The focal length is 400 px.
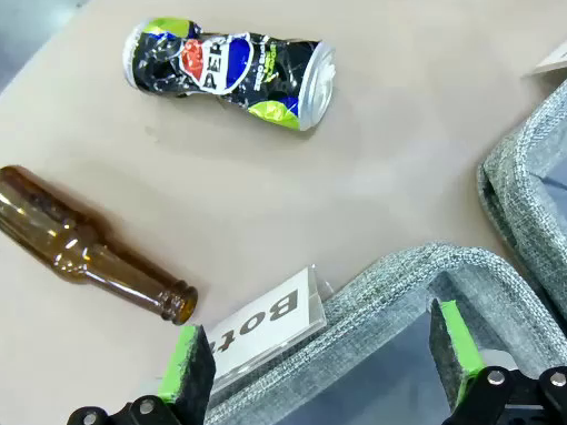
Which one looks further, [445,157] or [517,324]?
[445,157]

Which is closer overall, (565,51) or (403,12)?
(565,51)

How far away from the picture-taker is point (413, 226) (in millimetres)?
241

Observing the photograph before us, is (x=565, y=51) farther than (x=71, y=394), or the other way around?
(x=71, y=394)

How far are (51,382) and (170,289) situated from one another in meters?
0.173

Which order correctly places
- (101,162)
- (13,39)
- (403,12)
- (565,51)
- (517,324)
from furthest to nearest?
(13,39) > (101,162) > (403,12) > (565,51) > (517,324)

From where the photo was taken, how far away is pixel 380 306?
16.9 cm

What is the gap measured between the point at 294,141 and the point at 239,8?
0.394 ft

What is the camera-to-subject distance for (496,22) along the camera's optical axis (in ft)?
0.792

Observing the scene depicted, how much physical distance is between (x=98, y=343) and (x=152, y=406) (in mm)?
218

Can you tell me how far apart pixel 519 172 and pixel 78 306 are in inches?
12.10

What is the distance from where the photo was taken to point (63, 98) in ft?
1.011

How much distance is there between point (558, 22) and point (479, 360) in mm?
277

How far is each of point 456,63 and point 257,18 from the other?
148mm

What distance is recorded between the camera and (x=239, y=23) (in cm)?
28.0

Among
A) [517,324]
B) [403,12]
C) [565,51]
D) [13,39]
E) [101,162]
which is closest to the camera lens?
[517,324]

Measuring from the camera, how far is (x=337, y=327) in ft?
0.561

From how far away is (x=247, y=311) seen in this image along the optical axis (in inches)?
9.58

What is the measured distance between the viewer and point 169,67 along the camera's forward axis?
0.771 ft

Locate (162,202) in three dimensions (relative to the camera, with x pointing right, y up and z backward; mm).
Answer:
(-85, 7, -276)

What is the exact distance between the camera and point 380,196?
247mm

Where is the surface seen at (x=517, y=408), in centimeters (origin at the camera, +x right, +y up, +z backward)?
(5.7, -4.8, -7.9)

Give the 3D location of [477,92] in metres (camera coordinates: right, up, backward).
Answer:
(0.129, 0.081, -0.240)
